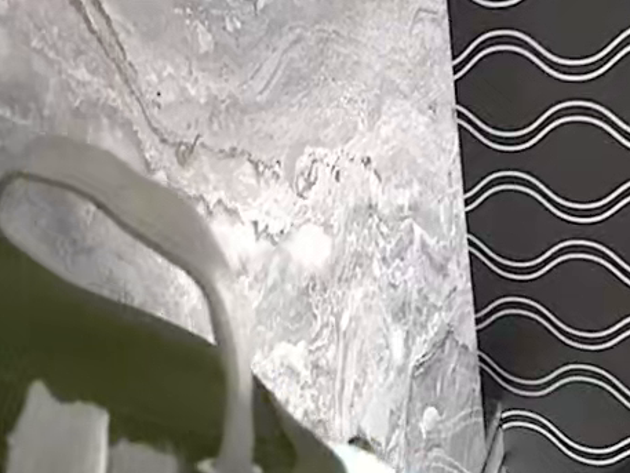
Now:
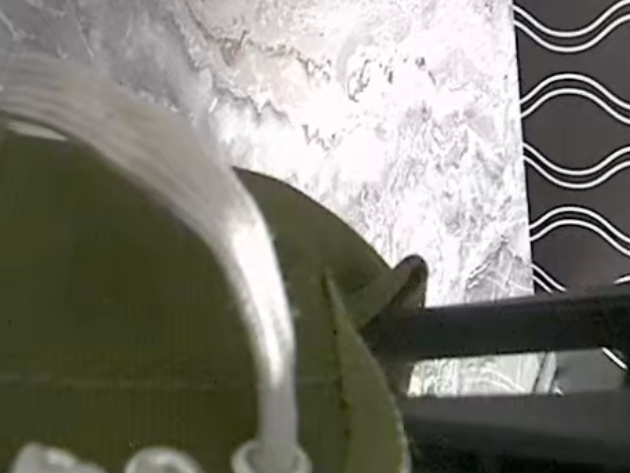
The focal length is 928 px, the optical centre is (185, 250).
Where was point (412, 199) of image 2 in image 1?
[359, 290]
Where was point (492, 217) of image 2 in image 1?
[438, 306]
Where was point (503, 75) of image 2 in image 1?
[447, 171]
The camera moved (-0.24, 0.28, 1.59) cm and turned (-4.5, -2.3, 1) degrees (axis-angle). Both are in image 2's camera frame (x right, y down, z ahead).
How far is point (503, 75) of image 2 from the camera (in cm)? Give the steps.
Same point in image 1: (447, 171)
Lens distortion: small, but non-square pixels can throw off triangulation
Estimated depth: about 45.8 cm
